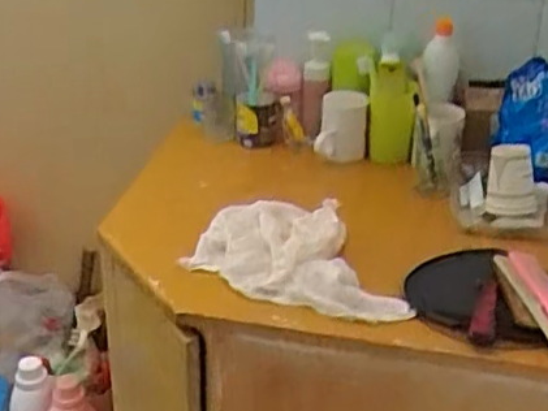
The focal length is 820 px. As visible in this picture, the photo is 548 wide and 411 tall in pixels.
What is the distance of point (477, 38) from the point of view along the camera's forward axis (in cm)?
138.1

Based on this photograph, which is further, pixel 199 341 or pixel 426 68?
pixel 426 68

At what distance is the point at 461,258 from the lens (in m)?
1.111

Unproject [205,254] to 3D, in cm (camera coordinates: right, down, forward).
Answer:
(-9.4, 6.6, 110.7)

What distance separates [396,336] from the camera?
94.3 cm

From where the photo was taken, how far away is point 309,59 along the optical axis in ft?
4.582

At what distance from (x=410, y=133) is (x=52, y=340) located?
880mm

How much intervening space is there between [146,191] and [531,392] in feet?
2.114

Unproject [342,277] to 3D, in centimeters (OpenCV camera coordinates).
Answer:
(8.2, 8.6, 97.9)

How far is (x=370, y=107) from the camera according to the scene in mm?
1361

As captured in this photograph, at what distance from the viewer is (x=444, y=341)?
0.933m

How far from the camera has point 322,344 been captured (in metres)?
0.950

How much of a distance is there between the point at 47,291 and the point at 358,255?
0.823 metres

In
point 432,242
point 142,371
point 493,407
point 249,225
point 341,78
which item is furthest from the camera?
point 142,371

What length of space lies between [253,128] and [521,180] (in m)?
0.480

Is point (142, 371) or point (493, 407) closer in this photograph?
point (493, 407)

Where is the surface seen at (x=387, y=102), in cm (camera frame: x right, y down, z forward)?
(18.8, -17.2, 136.3)

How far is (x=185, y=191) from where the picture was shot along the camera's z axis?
1321 millimetres

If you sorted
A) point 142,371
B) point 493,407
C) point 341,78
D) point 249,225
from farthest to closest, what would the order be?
point 142,371 > point 341,78 > point 249,225 > point 493,407

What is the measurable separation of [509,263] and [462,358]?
0.173 m

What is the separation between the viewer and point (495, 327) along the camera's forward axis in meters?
0.923

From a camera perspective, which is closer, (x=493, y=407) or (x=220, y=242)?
(x=493, y=407)

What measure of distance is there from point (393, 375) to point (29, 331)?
1082 mm
